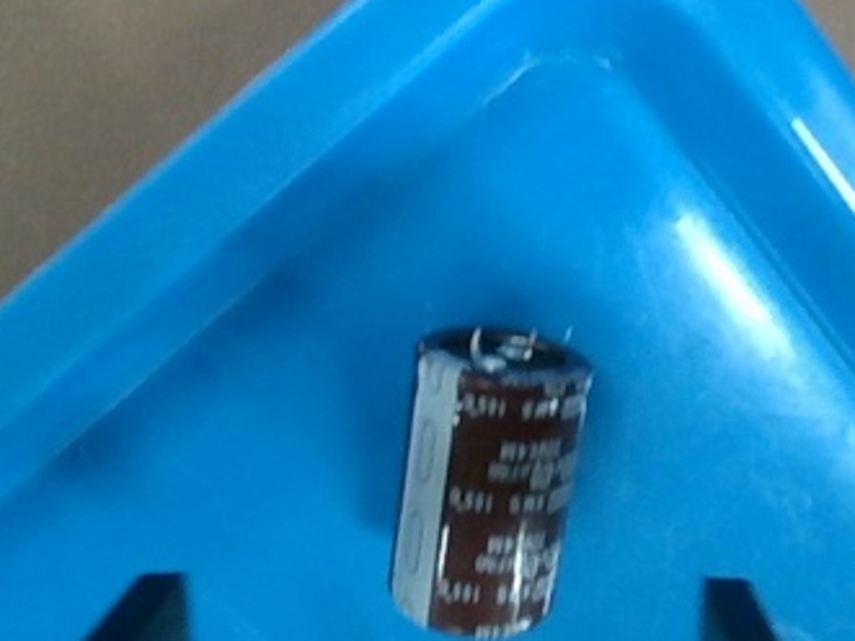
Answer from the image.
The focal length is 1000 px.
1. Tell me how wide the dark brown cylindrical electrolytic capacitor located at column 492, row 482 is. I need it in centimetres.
Probably around 2.7 centimetres.
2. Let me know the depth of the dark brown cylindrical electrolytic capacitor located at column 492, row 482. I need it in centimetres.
Roughly 15.8 centimetres.
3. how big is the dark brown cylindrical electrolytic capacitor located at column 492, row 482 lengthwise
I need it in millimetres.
Around 52 millimetres long.
